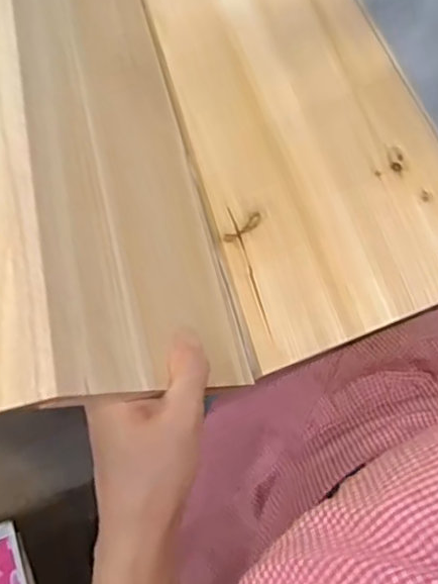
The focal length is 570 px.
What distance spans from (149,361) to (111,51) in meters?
0.246

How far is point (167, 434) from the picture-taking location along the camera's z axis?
0.334 m

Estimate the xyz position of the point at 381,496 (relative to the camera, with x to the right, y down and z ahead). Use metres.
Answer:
(0.079, 0.095, 0.277)

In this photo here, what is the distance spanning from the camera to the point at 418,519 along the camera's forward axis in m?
0.252

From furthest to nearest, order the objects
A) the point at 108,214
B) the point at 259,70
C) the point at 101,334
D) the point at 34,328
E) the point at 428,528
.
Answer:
the point at 259,70, the point at 108,214, the point at 101,334, the point at 34,328, the point at 428,528

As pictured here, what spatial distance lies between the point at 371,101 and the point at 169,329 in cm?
28.0

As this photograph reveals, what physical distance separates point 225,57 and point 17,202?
11.96 inches

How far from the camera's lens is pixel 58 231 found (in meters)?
0.301

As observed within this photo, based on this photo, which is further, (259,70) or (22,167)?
(259,70)

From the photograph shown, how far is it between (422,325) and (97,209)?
12.50 inches

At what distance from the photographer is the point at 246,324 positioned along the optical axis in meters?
0.474

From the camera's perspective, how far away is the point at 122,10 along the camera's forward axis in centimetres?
48.9

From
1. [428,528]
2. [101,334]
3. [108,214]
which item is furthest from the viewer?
[108,214]

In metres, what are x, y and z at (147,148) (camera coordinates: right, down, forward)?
(-0.052, -0.111, 0.431)

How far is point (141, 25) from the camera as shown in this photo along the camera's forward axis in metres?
0.516

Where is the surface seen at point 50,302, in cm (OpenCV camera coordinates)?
(-7.6, 0.2, 28.1)

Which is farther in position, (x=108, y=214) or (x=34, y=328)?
(x=108, y=214)

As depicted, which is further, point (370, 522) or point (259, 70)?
point (259, 70)

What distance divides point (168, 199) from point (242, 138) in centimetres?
11.2

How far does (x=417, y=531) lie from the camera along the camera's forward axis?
24.7 centimetres

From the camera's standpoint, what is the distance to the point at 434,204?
0.462 m

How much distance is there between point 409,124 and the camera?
18.75 inches

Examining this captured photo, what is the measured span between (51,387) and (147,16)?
0.404 m
